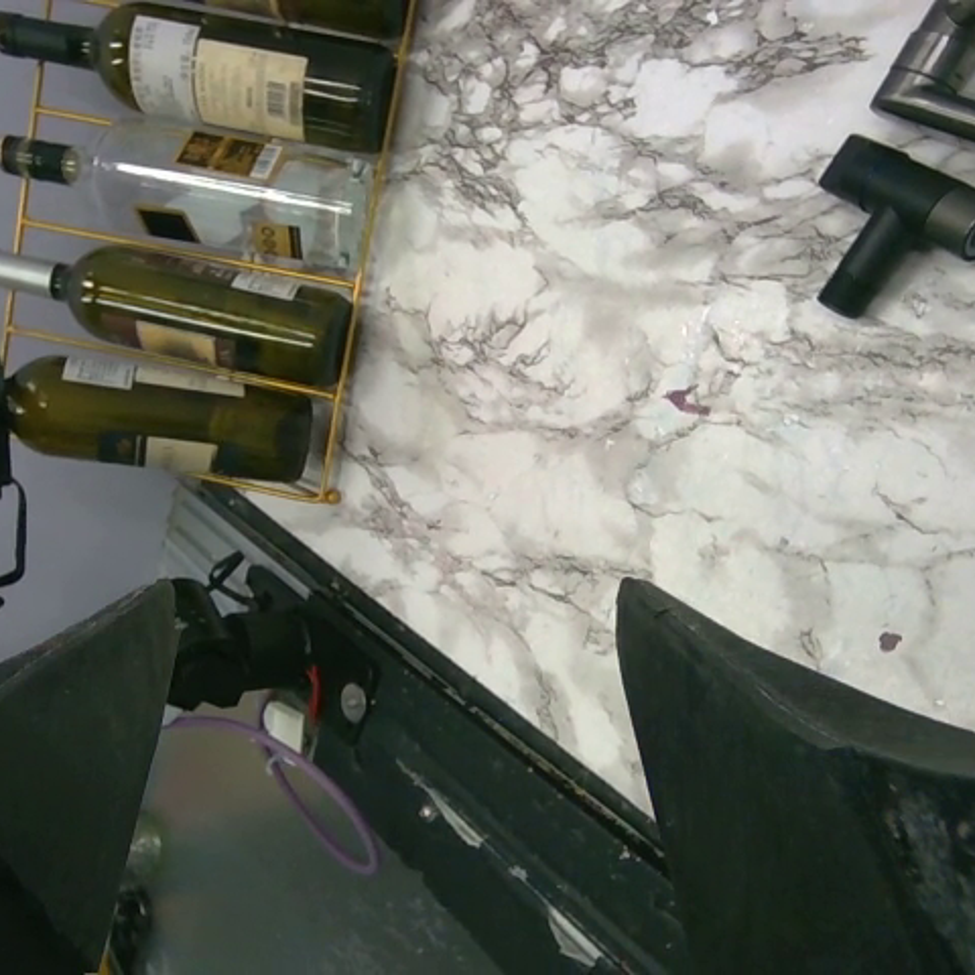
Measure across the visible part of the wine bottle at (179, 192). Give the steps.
True span ≈ 7.6 cm
Edge pixels: (172, 238), (189, 131)
Span in the image = √((189 - 172)² + (238 - 131)²) = 108 px
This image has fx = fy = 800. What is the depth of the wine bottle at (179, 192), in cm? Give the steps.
Distance = focal length · true span / span in the image = 800 · 7.6 / 108 = 56.3 cm
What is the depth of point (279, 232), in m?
0.574
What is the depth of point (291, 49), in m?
0.545
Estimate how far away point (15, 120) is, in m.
0.656
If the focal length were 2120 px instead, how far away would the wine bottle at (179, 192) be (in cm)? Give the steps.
Distance = focal length · true span / span in the image = 2120 · 7.6 / 108 = 149.2 cm
